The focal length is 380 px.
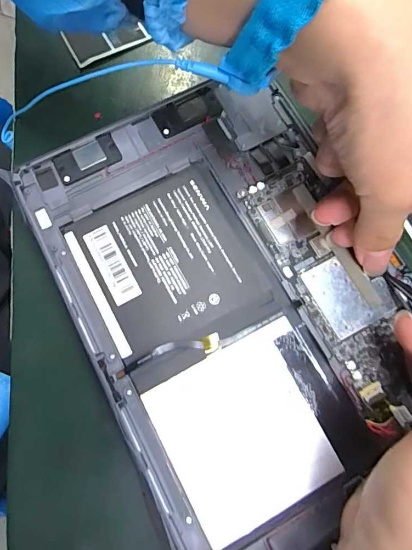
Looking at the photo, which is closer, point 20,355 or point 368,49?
point 368,49

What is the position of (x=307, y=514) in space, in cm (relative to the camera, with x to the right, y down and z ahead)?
(4.5, 10.7, 18.5)

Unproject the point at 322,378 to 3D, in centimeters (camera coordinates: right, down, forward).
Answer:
(5.6, 5.0, 19.9)

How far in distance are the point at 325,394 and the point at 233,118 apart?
15.9 cm

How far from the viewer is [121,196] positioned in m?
0.210

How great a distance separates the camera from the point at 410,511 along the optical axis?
13.5 cm

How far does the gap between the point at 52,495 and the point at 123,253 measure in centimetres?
12.8

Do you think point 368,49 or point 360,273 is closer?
point 368,49

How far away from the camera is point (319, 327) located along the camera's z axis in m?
0.205

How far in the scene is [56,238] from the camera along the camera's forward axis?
20.2 cm

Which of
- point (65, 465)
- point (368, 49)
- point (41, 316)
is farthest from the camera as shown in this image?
point (41, 316)

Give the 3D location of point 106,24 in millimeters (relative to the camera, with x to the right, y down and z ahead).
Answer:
(-50, -125, 178)

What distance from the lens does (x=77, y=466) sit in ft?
0.645

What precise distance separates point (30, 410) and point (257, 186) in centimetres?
17.4

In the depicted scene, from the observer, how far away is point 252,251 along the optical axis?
0.691 feet

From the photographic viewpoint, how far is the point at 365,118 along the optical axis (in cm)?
14.2

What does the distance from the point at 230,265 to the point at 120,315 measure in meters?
0.064

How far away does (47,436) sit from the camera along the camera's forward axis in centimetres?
19.8

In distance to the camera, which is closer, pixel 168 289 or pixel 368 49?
pixel 368 49

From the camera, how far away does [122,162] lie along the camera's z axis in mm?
214

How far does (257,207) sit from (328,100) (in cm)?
7.3

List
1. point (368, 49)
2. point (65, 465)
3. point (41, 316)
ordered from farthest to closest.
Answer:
point (41, 316) > point (65, 465) > point (368, 49)

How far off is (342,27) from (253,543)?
210 mm
